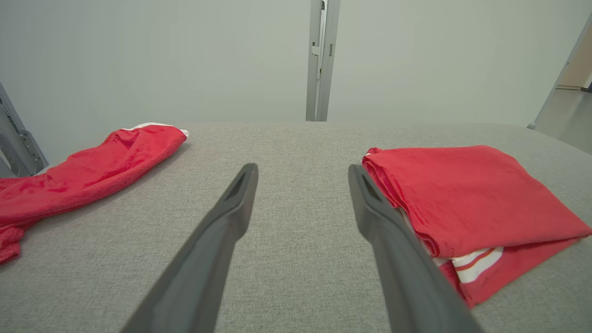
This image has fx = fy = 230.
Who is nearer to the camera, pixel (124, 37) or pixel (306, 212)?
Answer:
Pixel (306, 212)
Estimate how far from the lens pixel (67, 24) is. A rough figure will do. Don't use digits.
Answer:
Twenty-four inches
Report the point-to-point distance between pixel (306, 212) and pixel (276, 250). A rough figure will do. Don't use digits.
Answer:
Two inches
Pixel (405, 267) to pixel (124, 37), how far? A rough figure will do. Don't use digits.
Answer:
Thirty-five inches
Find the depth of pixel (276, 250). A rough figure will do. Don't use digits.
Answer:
Nine inches
